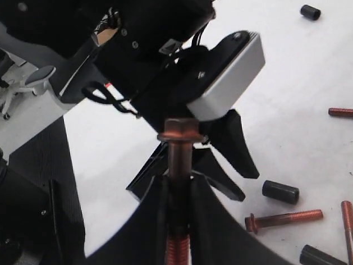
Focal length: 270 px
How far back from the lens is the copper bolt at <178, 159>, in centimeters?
10.5 centimeters

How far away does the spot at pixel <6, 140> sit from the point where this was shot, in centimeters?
227.5 centimeters

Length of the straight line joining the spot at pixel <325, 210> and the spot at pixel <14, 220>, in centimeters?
41.0 centimeters

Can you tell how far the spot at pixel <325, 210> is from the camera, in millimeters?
267 millimeters

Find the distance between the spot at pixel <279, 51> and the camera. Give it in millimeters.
433 millimeters

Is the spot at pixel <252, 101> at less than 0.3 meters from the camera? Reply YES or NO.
NO

